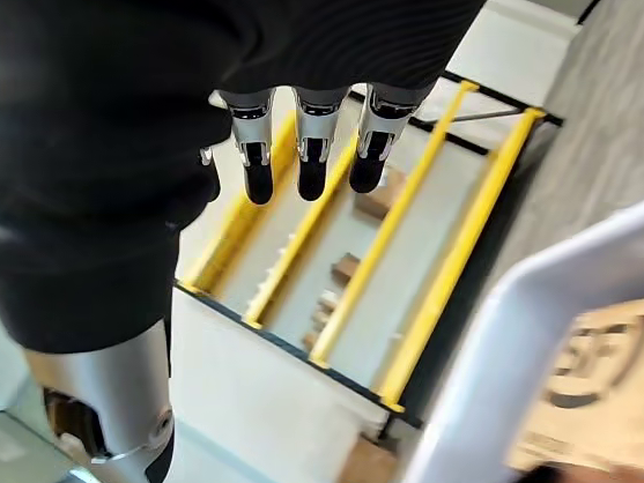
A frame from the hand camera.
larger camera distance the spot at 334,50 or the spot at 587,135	the spot at 587,135
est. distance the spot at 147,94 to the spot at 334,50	3.9cm
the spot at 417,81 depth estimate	9.1cm
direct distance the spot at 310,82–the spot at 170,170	3.9cm
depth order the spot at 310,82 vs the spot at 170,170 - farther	the spot at 310,82
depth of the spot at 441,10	6.9cm
